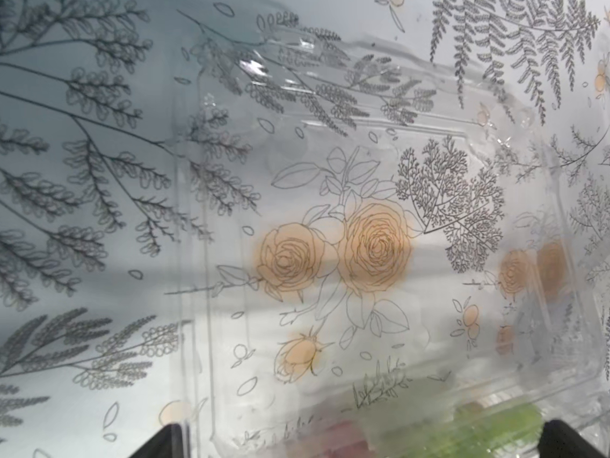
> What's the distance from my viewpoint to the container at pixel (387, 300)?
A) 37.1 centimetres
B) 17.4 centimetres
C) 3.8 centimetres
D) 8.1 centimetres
B
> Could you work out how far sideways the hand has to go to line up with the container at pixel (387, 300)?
1.4 centimetres to the right.
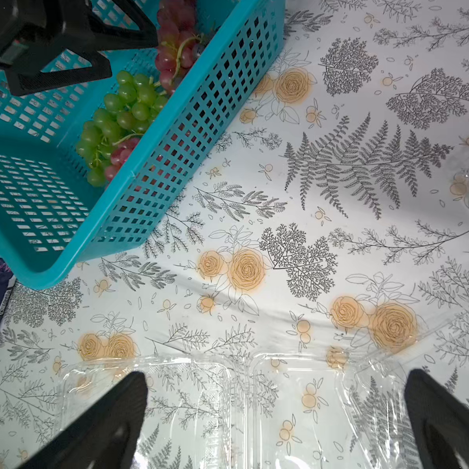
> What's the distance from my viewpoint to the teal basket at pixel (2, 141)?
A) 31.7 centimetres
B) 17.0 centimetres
A
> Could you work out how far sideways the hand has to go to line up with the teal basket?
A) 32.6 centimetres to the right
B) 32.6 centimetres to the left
B
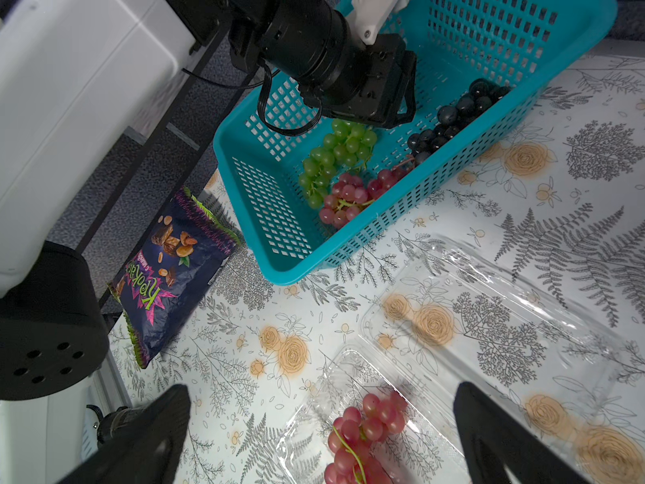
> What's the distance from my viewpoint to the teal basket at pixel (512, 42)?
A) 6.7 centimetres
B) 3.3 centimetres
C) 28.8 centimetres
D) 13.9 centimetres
C
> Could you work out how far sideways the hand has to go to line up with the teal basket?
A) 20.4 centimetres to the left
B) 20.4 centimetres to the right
B
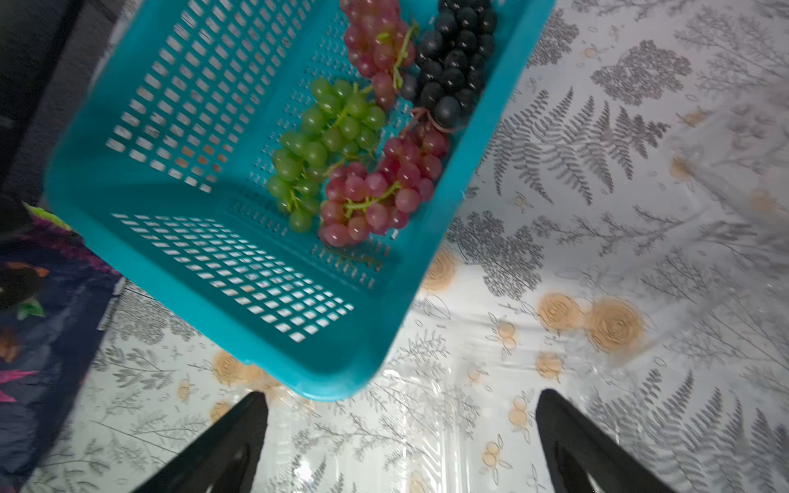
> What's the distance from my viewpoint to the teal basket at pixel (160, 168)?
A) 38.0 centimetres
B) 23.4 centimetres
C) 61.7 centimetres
B
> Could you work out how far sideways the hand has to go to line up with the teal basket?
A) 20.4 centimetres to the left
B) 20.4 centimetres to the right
A
